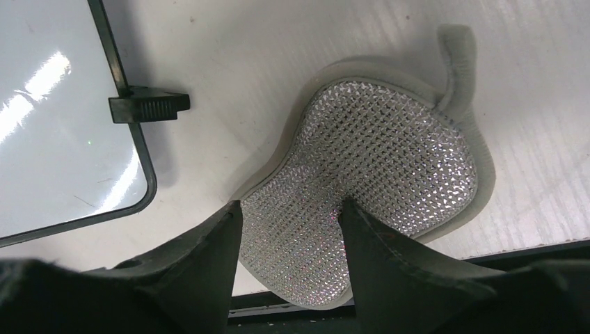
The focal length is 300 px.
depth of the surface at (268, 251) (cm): 18.7
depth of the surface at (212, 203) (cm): 20.6
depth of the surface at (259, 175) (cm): 17.4
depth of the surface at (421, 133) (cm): 12.5
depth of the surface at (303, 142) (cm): 14.7
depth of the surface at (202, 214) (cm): 21.6
